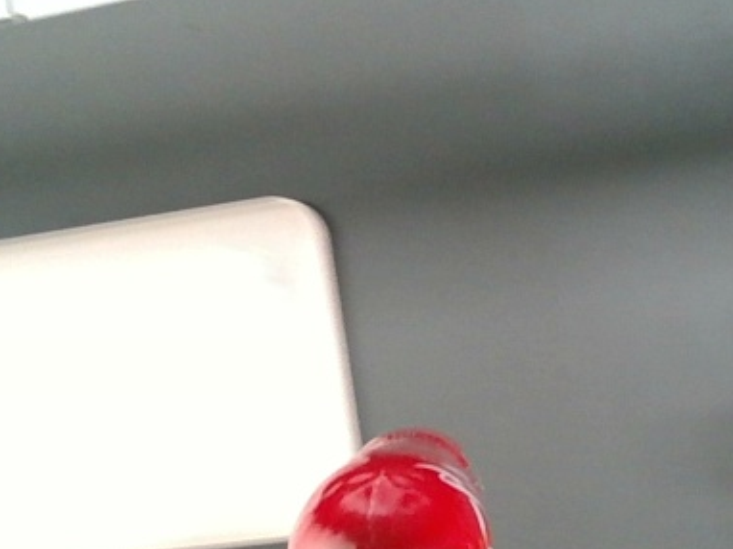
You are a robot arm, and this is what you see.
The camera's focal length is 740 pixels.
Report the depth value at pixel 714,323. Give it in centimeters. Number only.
54.1
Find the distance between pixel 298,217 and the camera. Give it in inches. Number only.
23.1
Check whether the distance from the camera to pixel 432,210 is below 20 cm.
No.
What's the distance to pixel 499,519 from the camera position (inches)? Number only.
21.9
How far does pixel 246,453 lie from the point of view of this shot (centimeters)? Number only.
58.4
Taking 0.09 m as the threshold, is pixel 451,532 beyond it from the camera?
Yes.
